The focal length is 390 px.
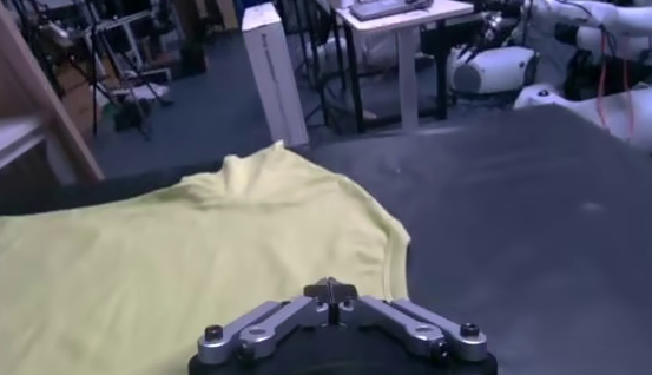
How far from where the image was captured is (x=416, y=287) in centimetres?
31.6

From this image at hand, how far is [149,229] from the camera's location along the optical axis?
0.45 m

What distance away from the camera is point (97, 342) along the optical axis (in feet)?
1.04

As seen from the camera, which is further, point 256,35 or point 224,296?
point 256,35

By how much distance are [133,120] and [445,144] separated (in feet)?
11.85

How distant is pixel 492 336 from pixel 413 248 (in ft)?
0.35

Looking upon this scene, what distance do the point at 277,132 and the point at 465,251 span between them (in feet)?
3.16

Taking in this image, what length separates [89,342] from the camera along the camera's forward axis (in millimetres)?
320

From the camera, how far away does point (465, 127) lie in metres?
0.54

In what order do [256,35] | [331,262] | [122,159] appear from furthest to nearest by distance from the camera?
1. [122,159]
2. [256,35]
3. [331,262]

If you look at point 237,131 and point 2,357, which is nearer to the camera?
point 2,357

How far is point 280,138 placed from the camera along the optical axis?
48.88 inches

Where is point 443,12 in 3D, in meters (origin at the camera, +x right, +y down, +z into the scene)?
(0.364, -0.542, 1.228)

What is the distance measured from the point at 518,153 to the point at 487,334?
0.858 feet

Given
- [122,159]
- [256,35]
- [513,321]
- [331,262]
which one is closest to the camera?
[513,321]

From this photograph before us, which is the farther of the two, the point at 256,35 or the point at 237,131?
the point at 237,131

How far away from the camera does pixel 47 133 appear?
3.768 ft

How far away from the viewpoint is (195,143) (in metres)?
2.91

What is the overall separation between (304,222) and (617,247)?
0.900 ft

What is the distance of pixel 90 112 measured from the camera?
11.765 feet

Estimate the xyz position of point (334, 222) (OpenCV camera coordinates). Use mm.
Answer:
(8, 37, 406)

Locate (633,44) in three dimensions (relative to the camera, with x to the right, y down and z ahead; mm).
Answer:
(1227, -570, 1605)

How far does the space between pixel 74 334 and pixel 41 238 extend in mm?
215
